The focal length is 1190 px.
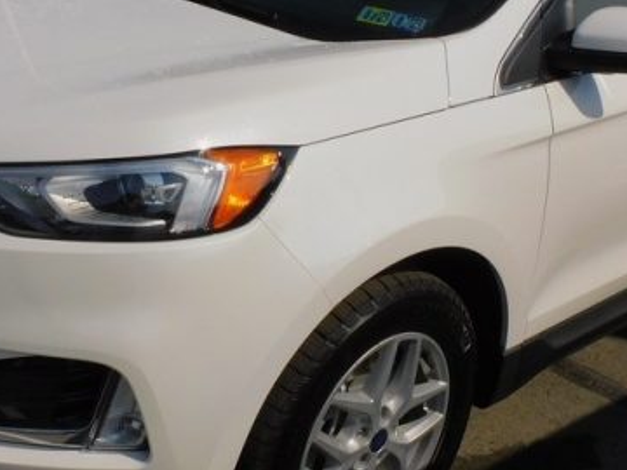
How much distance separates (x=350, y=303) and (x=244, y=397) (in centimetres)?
31

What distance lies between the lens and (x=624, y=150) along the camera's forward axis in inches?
128

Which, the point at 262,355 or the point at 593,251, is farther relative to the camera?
the point at 593,251

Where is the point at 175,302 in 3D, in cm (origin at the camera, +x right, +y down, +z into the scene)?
(-26, 13, 227)

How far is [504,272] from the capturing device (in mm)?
2942

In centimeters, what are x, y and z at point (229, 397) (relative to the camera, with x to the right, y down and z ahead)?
(-17, 32, 238)

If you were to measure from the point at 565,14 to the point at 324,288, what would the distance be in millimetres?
1129

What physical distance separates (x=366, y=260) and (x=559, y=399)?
168 centimetres

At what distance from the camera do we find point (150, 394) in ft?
7.56

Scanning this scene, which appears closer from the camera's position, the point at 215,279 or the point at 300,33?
the point at 215,279

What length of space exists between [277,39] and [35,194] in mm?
823

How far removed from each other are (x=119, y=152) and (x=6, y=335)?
0.41 metres

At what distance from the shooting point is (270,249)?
2.34m

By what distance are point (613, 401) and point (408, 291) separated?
5.18ft

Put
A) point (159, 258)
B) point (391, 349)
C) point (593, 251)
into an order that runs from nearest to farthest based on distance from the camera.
point (159, 258) → point (391, 349) → point (593, 251)

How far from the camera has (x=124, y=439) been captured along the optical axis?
2360mm

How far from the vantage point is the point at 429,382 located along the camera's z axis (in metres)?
2.95

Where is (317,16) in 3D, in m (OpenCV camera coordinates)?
(0.01, -0.56, 3.01)

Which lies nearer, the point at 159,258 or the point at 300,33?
the point at 159,258

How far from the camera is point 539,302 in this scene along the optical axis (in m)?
3.15

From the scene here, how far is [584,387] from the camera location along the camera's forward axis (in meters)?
4.04

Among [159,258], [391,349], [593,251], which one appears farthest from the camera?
[593,251]

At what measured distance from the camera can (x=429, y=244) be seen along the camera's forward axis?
2.64 m
